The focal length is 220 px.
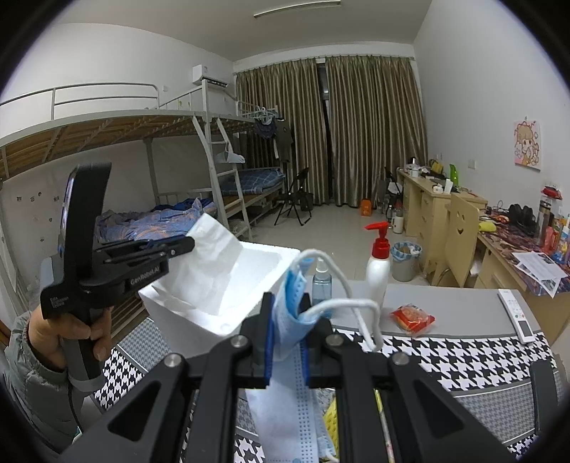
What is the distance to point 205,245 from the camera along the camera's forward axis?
0.25 metres

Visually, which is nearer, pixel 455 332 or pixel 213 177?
pixel 455 332

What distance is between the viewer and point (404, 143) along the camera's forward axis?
2.94 meters

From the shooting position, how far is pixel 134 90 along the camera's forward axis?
1.64 metres

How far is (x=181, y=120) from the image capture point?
1.64 m

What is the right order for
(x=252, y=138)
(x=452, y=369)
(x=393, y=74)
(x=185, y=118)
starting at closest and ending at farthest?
(x=452, y=369) → (x=185, y=118) → (x=393, y=74) → (x=252, y=138)

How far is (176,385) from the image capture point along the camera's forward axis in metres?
0.05

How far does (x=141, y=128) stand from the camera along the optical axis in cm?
148.6

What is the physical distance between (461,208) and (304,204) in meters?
2.68

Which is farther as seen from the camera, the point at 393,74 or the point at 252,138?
the point at 252,138

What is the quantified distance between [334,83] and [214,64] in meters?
2.16

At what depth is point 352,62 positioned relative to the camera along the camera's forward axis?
2.62m

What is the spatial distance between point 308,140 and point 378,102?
4.648 ft

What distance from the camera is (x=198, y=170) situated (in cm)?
301.8

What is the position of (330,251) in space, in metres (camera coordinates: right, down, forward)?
(0.476, 0.092, 2.271)

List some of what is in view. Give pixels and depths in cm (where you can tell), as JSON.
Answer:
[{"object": "foam box", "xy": [281, 256], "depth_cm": 30.7}, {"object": "white pump bottle", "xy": [378, 271], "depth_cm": 29.9}, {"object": "red packet", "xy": [413, 317], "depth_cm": 33.5}, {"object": "tissue", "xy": [210, 264], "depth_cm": 25.5}, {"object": "remote", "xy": [517, 313]}, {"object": "blue face mask", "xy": [289, 321], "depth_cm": 7.9}]

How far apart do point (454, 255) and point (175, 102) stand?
3418mm

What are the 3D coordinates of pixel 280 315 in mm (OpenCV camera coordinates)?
(-2, 30, 87)
